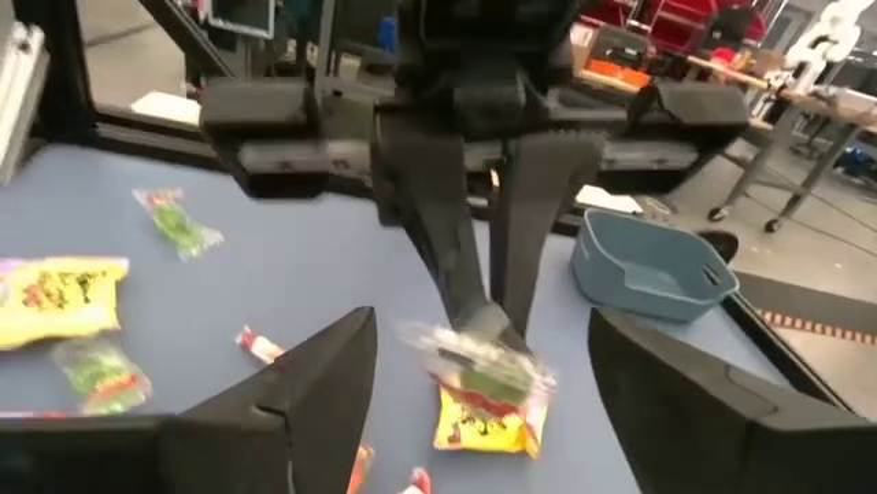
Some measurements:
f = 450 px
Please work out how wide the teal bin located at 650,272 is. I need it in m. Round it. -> Best guess: 0.16 m.
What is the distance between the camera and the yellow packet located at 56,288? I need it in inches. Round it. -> Somewhere near 11 in.
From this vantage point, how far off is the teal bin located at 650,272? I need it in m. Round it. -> I'd estimate 0.51 m.
